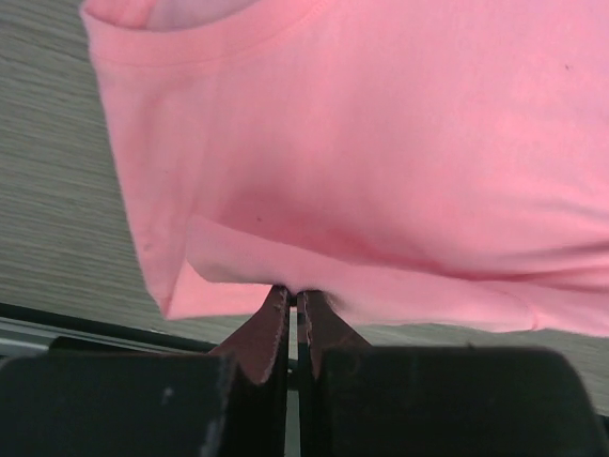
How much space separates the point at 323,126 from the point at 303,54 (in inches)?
1.35

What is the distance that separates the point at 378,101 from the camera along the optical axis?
0.207 meters

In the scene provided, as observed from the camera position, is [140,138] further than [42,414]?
Yes

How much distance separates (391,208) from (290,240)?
0.186 feet

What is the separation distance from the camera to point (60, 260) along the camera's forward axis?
0.693 ft

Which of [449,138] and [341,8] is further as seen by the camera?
[449,138]

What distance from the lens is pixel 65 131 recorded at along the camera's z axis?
194 millimetres

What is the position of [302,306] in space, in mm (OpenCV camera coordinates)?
(0, 21, 114)

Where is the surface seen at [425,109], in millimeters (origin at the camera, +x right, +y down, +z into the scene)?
(61, -59, 211)

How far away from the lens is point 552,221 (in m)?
0.236

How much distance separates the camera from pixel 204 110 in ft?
0.645

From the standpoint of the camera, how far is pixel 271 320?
0.336 feet

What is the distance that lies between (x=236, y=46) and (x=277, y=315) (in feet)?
0.447

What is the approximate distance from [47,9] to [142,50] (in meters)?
0.043

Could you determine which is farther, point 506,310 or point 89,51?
point 506,310

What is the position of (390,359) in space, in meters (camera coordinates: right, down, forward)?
(0.007, 0.011, 0.034)

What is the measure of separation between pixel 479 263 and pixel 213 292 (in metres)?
0.148

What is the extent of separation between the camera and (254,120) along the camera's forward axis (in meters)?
0.201

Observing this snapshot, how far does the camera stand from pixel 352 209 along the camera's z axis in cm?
22.2

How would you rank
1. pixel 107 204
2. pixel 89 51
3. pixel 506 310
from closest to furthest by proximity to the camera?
pixel 89 51 < pixel 107 204 < pixel 506 310

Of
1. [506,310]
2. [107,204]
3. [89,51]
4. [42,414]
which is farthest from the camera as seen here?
[506,310]

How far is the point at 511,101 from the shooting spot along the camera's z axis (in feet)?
0.705
